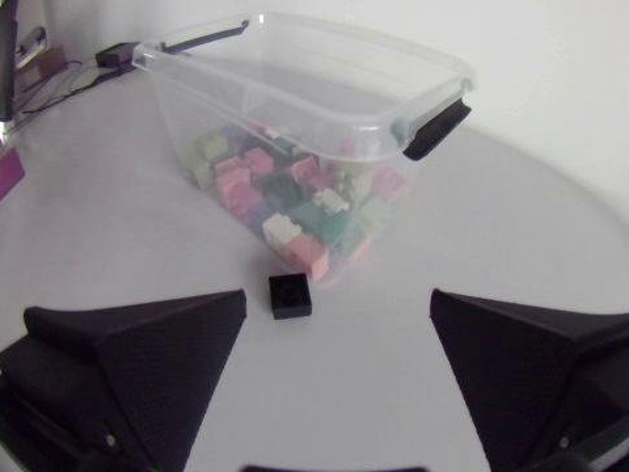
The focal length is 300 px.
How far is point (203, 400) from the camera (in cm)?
6.5
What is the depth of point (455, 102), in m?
0.18
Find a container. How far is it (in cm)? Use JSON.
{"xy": [323, 129], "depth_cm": 12.0}
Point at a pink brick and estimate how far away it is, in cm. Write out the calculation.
Pixel: (305, 253)
Opposite edges: (290, 242), (327, 269)
Size in the image = √((327 - 290)² + (269 - 242)²) = 46 px
Physical size ≈ 3.9 cm
Distance = focal length · physical size / size in the image = 300 · 3.9 / 46 = 25.4 cm
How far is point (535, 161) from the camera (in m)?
0.48
